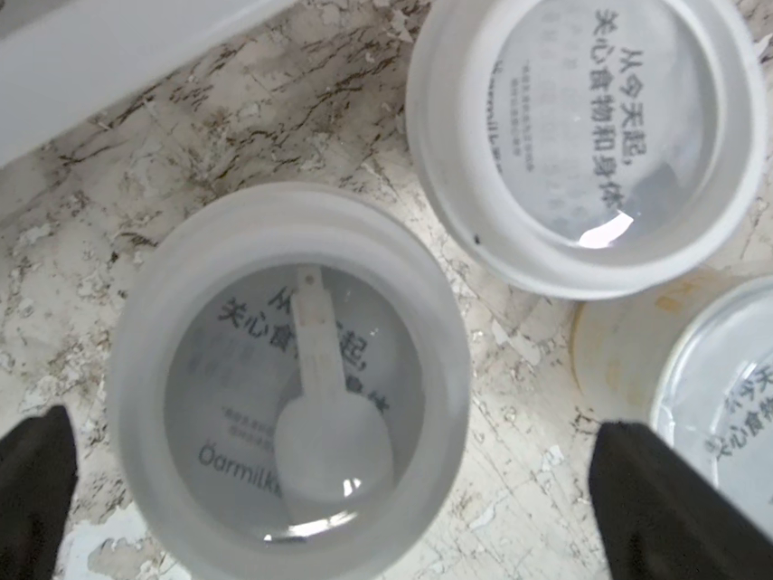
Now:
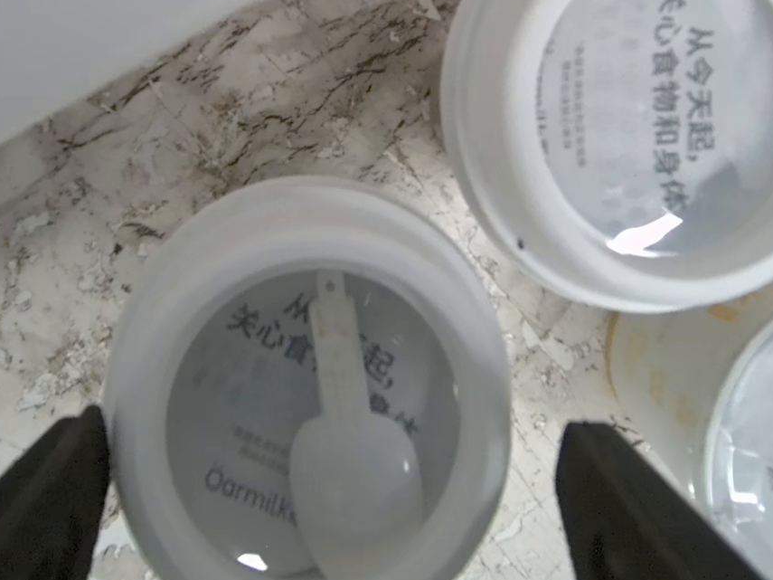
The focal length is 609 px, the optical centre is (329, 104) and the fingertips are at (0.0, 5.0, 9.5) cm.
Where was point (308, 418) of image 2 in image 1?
[290, 399]
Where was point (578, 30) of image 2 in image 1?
[523, 51]
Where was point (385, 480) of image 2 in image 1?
[359, 452]
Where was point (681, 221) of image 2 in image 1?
[629, 222]
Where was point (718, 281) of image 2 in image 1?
[647, 268]
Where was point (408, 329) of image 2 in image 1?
[378, 317]
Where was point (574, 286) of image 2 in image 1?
[523, 276]
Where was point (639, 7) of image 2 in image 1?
[576, 31]
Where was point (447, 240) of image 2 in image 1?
[418, 243]
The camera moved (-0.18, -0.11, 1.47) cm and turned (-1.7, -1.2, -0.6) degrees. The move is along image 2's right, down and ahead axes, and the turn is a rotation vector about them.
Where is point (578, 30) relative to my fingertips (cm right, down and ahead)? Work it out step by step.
Match in image 1: (523, 51)
Lens distortion: small
Corrected for the turn = (523, 51) rotated by (1.7, 1.2, 0.6) degrees = (538, 34)
Disparity in x = 538 - 578 = -40 px
Pixels from centre = 538 - 329 = 209 px
Depth = (focal length * move right - pixels from centre * move ahead) / disparity = (609 * (-0.18) - 209 * 1.47) / (-40) = (-109.62 - 307.23) / (-40) = -416.85 / (-40) = 10.4 cm
Right of the camera = (x - centre x) * depth / focal length = (578 - 329) * 10.4 / 609 = 4.3 cm
Down from the camera = (y - centre y) * depth / focal length = (30 - 104) * 10.4 / 609 = -1.3 cm
Offset = (right, down, depth) - fingertips = (4.3, -1.3, 10.4) - (0.0, 5.0, 9.5) = (4.3, -6.3, 0.9) cm
Between the fingers? no
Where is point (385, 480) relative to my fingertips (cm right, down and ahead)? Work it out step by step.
Match in image 1: (359, 452)
Lens distortion: small
Corrected for the turn = (359, 452) rotated by (1.7, 1.2, 0.6) degrees = (368, 429)
Disparity in y = 429 - 480 = -51 px
Pixels from centre = 429 - 104 = 325 px
Depth = (focal length * move down - pixels from centre * move ahead) / disparity = (609 * (-0.11) - 325 * 1.47) / (-51) = (-66.99 - 477.75) / (-51) = -544.74 / (-51) = 10.7 cm
Right of the camera ~ 1.0 cm
Down from the camera ~ 6.2 cm
Offset = (right, down, depth) - fingertips = (1.0, 6.2, 10.7) - (0.0, 5.0, 9.5) = (1.0, 1.2, 1.2) cm
Between the fingers? maybe
